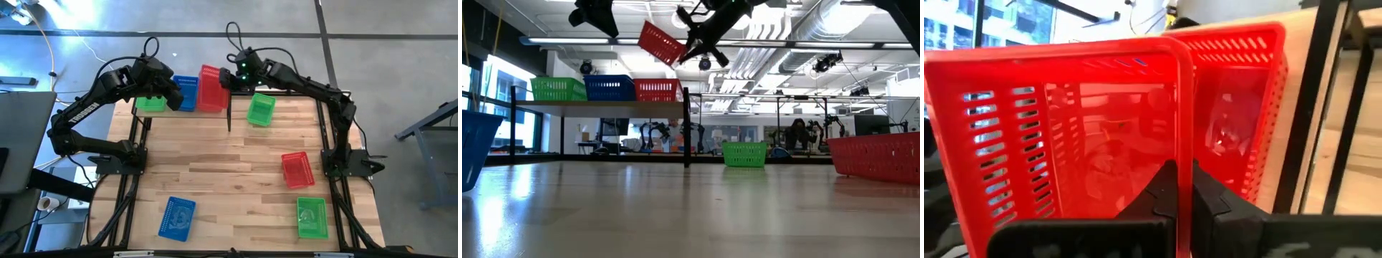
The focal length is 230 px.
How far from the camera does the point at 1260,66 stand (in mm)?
203

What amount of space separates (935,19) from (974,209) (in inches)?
128.92

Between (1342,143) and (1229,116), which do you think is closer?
(1229,116)

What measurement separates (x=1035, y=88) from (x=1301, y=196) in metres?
0.211

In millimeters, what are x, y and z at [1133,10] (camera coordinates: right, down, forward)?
(-199, -1036, 2014)

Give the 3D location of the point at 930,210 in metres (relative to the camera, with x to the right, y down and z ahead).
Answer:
(-0.188, 0.067, 0.191)

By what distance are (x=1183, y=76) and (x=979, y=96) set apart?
0.133 meters

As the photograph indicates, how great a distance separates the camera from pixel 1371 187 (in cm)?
26.0

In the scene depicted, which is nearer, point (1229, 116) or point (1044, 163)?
point (1044, 163)

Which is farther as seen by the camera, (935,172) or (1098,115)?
(935,172)

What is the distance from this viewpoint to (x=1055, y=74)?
0.477ft

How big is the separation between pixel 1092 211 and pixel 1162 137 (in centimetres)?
8.3

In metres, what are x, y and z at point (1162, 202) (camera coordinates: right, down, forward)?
(0.001, 0.021, 0.066)

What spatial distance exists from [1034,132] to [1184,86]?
139 mm

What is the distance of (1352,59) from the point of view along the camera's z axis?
0.276 metres

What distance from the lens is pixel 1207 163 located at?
246mm

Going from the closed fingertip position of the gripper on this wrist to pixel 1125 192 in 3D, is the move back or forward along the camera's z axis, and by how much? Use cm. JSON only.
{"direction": "forward", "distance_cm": 7.4}

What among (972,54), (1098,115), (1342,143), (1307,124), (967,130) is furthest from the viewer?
(1342,143)

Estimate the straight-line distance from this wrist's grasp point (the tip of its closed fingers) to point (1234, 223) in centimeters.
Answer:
5.7

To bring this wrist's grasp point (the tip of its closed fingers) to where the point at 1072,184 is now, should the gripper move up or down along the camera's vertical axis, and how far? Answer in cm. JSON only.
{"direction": "down", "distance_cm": 2.6}

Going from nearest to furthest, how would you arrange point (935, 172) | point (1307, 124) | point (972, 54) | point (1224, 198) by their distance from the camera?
point (1224, 198), point (972, 54), point (1307, 124), point (935, 172)

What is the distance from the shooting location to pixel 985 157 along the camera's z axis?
138 millimetres

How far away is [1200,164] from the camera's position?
25.2cm

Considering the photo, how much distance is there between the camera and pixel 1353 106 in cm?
27.4

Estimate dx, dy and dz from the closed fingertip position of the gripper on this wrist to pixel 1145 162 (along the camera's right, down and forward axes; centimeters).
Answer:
(-2.0, 0.6, 6.9)

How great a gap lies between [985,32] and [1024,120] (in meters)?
3.170

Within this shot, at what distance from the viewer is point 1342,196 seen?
277 millimetres
